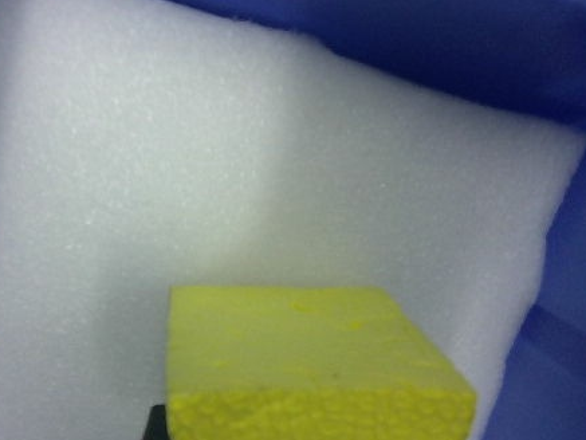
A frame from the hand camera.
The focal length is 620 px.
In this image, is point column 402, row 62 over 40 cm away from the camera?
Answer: no
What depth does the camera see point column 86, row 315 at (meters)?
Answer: 0.172 m
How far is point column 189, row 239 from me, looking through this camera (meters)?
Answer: 0.173 m
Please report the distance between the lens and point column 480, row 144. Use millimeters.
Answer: 182 mm
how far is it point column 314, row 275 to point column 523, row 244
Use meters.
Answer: 0.062 m
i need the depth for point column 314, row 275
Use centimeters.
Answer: 18.2 cm
